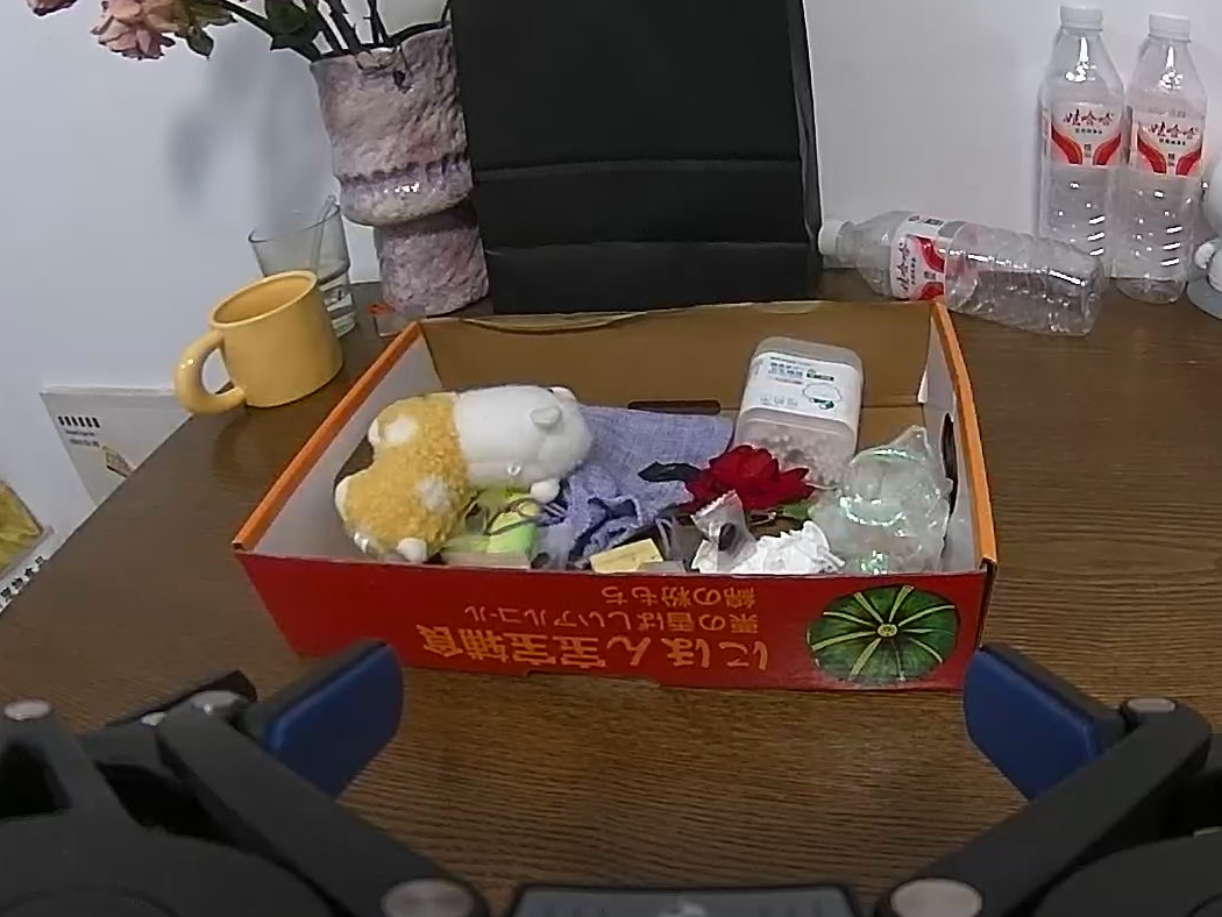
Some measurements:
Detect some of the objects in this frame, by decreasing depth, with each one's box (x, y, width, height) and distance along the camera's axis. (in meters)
1. drinking glass: [249, 196, 106, 139], 0.676 m
2. flower vase: [312, 26, 176, 288], 0.617 m
3. yellow mug: [175, 271, 168, 142], 0.605 m
4. clear plastic bottle: [819, 211, 283, 124], 0.570 m
5. clear plastic bottle: [1108, 14, 99, 289], 0.560 m
6. clear plastic bottle: [1036, 6, 88, 258], 0.547 m
7. clear plastic container: [733, 335, 131, 151], 0.456 m
8. plush toy: [335, 385, 256, 177], 0.427 m
9. red fabric flower: [685, 445, 127, 69], 0.417 m
10. crumpled white paper: [692, 523, 152, 52], 0.365 m
11. red cardboard box: [234, 303, 761, 388], 0.326 m

